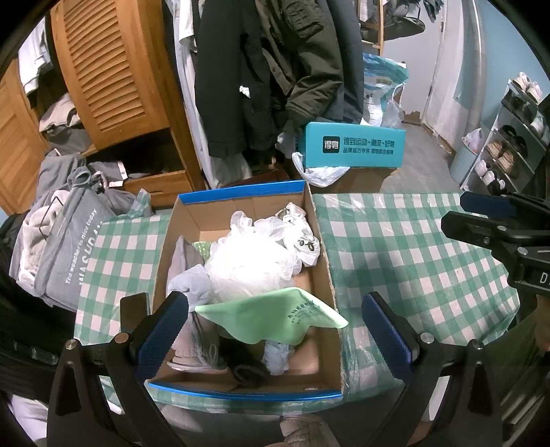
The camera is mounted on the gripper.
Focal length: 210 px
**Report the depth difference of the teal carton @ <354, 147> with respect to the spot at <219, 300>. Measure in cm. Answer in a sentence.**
I'd say 32.3cm.

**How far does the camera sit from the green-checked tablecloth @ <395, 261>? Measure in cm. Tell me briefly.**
37.0cm or so.

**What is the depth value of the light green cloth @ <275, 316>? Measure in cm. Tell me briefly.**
Somewhere near 24.9cm.

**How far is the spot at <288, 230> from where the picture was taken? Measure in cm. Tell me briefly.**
29.9cm.

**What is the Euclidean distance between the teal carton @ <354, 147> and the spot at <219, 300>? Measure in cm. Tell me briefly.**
Around 55.2cm.

